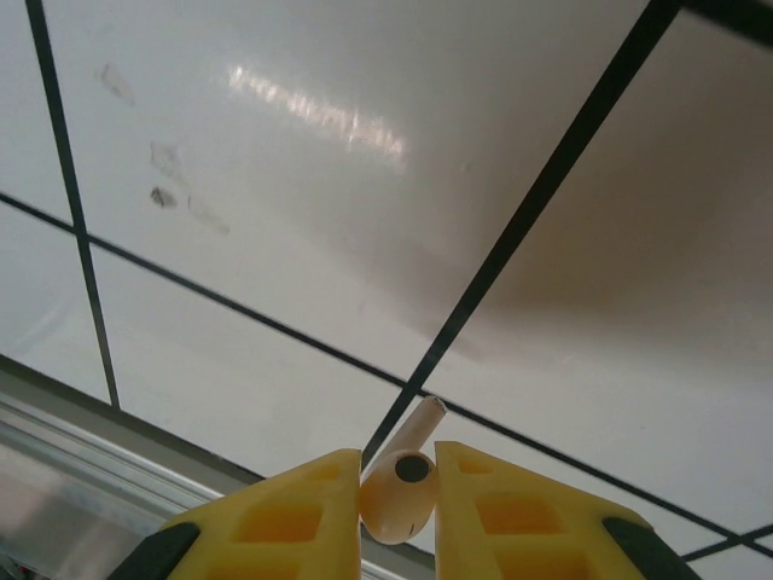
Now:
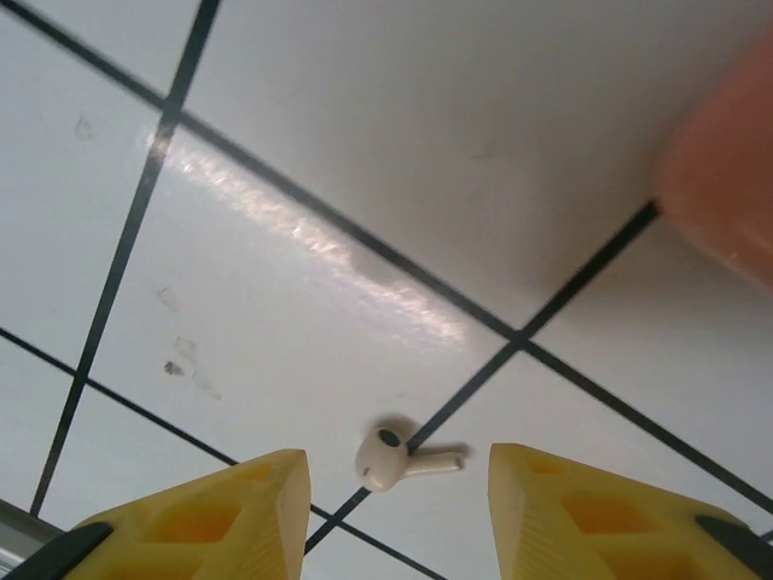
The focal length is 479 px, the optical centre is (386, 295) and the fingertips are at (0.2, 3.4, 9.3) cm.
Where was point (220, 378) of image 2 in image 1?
[219, 201]
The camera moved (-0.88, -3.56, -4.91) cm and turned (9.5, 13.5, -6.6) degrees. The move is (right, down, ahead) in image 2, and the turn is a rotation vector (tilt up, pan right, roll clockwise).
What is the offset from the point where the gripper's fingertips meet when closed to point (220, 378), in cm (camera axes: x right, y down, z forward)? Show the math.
In image 1: (219, 201)
Lens distortion: small
Corrected for the turn = (219, 201) rotated by (-9.5, -13.5, 6.6) degrees = (93, 249)
Parallax in y = 249 - 378 = -129 px
Pixels from centre = 249 - 295 = -46 px
Depth = (focal length * move down - pixels from centre * move ahead) / parallax = (479 * (-3.56) - (-46) * (-4.91)) / (-129) = (-1705.24 - 225.86) / (-129) = -1931.1 / (-129) = 15.0 cm
Right of the camera = (x - centre x) * depth / focal length = (220 - 386) * 15.0 / 479 = -5.2 cm
Down from the camera = (y - centre y) * depth / focal length = (378 - 295) * 15.0 / 479 = 2.6 cm
From the fingertips = (right, down, depth) - fingertips = (-5.2, 2.6, 15.0) - (0.2, 3.4, 9.3) = (-5.4, -0.8, 5.7) cm
Would closing now pinch that exact spot? no
